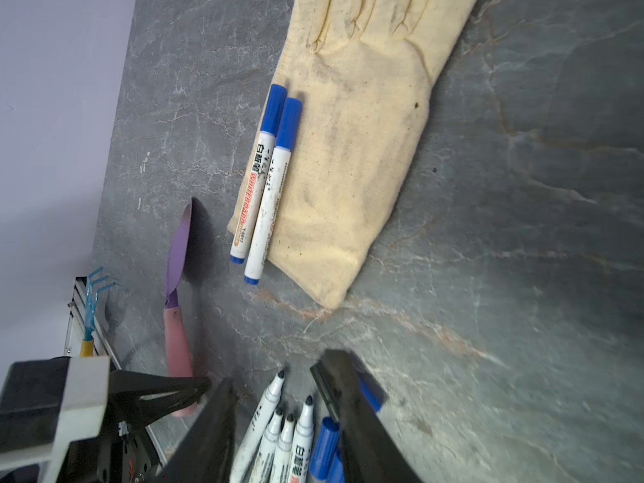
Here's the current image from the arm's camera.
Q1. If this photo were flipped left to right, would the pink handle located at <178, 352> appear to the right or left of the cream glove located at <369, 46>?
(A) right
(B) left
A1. (A) right

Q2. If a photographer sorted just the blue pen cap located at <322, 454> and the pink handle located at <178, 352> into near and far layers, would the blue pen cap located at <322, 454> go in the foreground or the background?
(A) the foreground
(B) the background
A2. (A) the foreground

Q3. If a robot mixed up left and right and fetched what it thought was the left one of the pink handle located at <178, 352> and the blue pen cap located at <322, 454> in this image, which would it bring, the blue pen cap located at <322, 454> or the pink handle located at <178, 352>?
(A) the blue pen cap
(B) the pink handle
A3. (A) the blue pen cap

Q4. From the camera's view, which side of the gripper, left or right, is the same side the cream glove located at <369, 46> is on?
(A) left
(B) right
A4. (B) right

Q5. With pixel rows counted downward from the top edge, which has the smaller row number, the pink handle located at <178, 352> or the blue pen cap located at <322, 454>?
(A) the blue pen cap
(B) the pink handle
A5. (B) the pink handle

